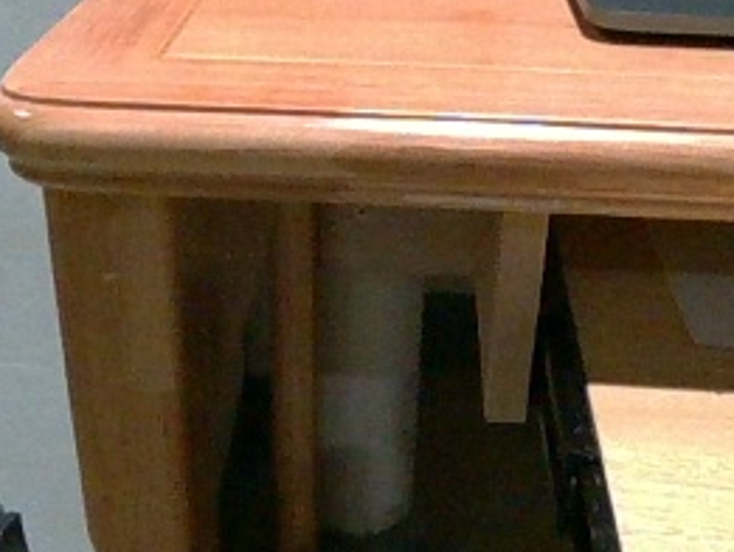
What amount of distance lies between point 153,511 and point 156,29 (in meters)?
0.160

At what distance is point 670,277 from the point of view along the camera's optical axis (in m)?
0.387

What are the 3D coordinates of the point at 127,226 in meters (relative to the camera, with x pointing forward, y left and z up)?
(0.330, 0.069, 0.014)

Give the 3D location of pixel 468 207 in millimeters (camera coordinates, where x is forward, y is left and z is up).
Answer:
(312, -28, 19)

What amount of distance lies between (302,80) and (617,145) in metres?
0.094

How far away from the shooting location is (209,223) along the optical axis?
14.18 inches

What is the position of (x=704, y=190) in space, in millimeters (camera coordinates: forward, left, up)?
(300, -91, 23)

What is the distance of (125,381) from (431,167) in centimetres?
12.4

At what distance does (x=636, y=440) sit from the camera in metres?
0.306

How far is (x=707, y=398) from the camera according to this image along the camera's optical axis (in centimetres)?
32.5

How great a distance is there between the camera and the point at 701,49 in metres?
0.363

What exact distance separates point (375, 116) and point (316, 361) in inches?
26.29

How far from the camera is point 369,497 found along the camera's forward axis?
3.412 feet

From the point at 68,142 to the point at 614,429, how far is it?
16.9 centimetres

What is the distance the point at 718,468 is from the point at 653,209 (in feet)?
0.236

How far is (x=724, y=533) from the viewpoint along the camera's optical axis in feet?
0.885

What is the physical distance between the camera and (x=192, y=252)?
1.159ft

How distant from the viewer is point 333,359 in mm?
961
